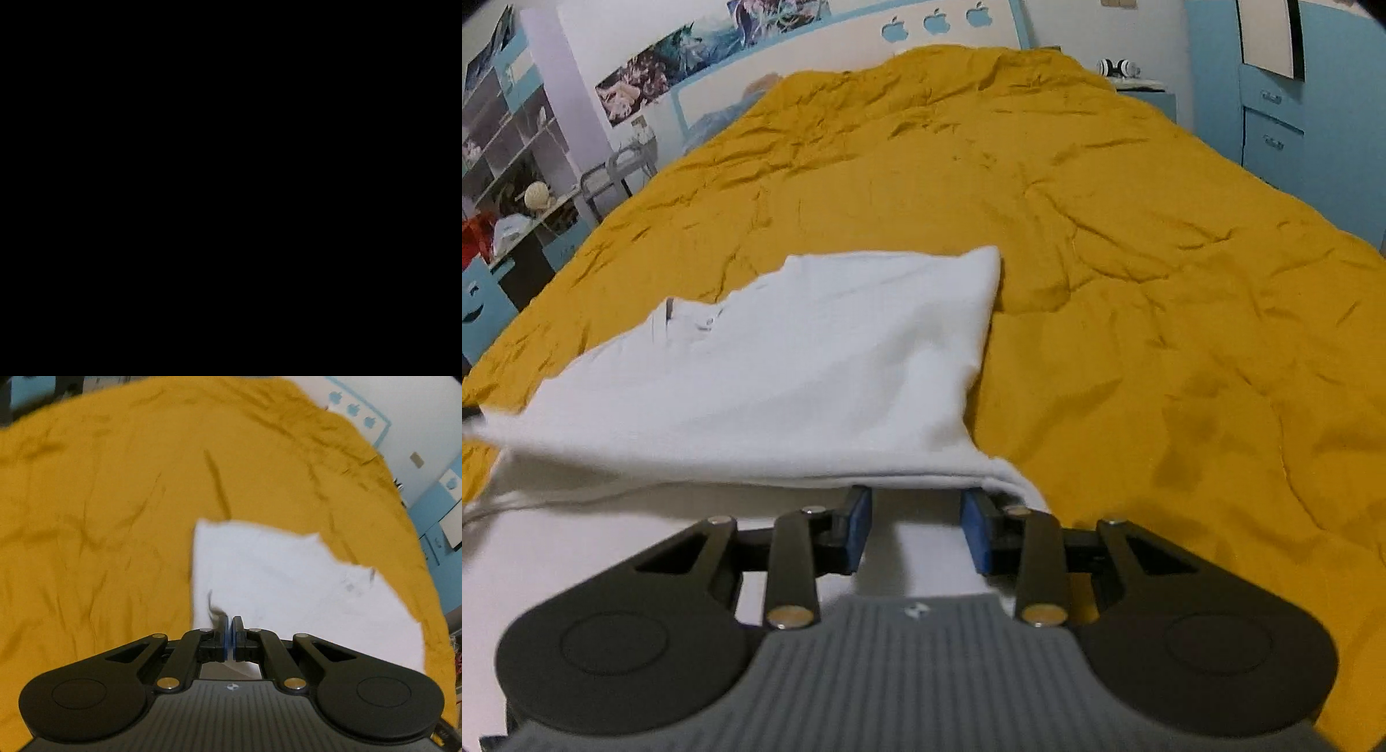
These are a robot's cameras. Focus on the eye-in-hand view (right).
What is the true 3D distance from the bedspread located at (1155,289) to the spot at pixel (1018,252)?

Roughly 10.0 centimetres.

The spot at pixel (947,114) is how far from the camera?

The depth is 81.4 centimetres.

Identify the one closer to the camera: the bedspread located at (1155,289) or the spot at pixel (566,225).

The bedspread located at (1155,289) is the nearer one.

